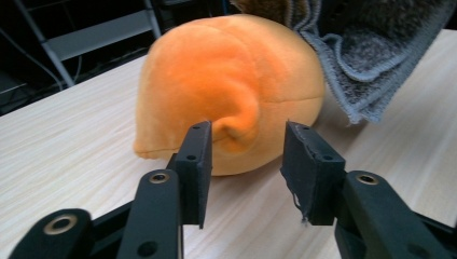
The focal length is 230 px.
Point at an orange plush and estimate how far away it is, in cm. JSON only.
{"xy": [232, 73], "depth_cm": 13.0}
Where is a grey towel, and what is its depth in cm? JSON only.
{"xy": [370, 55], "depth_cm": 15.2}
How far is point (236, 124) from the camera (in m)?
0.124
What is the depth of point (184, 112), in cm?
13.7
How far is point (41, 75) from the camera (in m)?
1.606
